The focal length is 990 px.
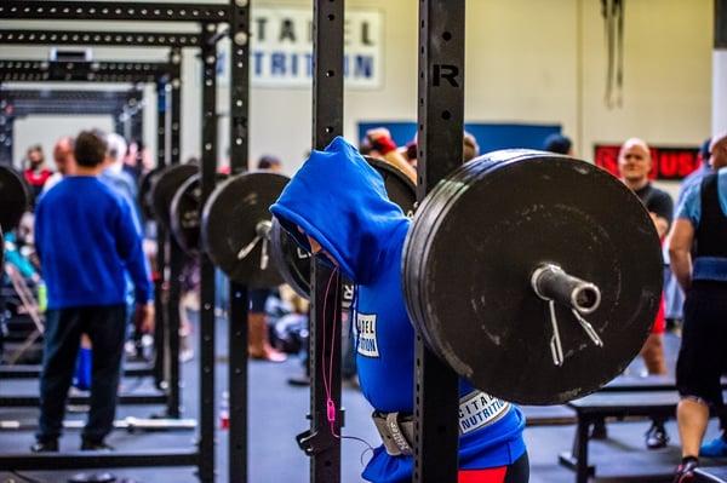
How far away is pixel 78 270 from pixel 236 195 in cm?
160

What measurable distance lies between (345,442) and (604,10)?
8286mm

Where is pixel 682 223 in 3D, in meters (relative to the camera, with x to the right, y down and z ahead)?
(1.26, -0.07, 3.91)

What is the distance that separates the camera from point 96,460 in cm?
424

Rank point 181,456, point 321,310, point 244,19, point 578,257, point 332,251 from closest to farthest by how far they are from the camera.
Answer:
point 578,257 → point 332,251 → point 321,310 → point 244,19 → point 181,456

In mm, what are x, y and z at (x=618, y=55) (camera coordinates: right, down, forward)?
(3073, -2248, 11945)

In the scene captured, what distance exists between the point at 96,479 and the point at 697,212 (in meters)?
2.77

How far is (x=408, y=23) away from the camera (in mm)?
11711

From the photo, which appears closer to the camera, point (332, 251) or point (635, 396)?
point (332, 251)

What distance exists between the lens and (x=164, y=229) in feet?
19.3

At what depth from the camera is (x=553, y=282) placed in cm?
133

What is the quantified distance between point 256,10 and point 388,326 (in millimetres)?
9860

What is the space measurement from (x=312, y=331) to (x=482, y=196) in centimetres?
106

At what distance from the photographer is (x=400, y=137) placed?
11383 mm

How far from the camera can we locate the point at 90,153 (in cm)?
451

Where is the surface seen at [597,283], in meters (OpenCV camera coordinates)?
(0.33, 0.06, 1.40)

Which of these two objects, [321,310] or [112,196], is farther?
[112,196]

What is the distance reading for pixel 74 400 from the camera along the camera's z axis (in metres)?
5.89

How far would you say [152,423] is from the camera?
5.39 metres

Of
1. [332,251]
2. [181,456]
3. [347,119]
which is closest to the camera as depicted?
[332,251]

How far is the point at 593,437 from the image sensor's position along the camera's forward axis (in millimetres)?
5172

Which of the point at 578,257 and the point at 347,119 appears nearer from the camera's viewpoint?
the point at 578,257

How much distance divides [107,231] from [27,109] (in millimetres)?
4461
